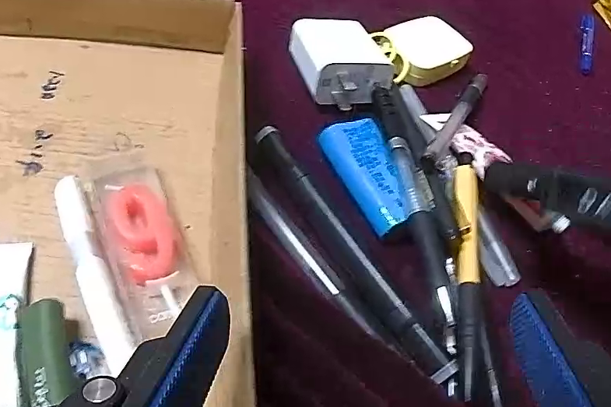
Input: Compared with the pink candle pack, does the white charger have more room between it and the photo's bottom edge?
(A) no (B) yes
Output: B
Input: Suppose the white charger and the pink candle pack were aligned directly in front of the lens, one behind the other. Which would hide the other, the white charger or the pink candle pack?
(A) the white charger (B) the pink candle pack
Output: B
Input: If you had to point to where the cardboard box at (90, 4) isn't, would you point right or left of centre?
(A) left (B) right
Output: B
Input: Would tapping the pink candle pack from the left move it closer to the middle of the image?
(A) no (B) yes
Output: B
Input: Counting pixel rows from the top of the image, which of the pink candle pack or the white charger has the lower row index?
(A) the white charger (B) the pink candle pack
Output: A
Input: First claim: the pink candle pack is closer to the camera than the white charger. Second claim: the white charger is closer to the camera than the pink candle pack. Which should be accepted, the first claim or the second claim?
(A) the second claim (B) the first claim
Output: B
